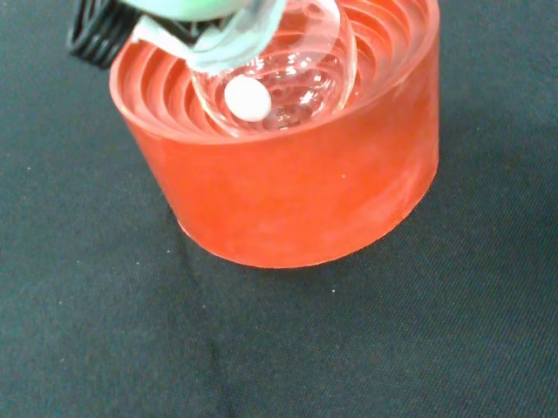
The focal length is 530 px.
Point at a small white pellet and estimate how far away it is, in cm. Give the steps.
Pixel: (247, 97)
Opposite edges: (229, 81), (265, 116)
Size in the image = √((265 - 229)² + (116 - 81)²) = 50 px
Actual size ≈ 1.3 cm
Depth = focal length · actual size / size in the image = 530 · 1.3 / 50 = 13.8 cm
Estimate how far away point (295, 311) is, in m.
0.150
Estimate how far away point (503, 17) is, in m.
0.222
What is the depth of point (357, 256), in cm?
15.7
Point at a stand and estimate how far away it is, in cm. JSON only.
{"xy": [289, 192], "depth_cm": 13.6}
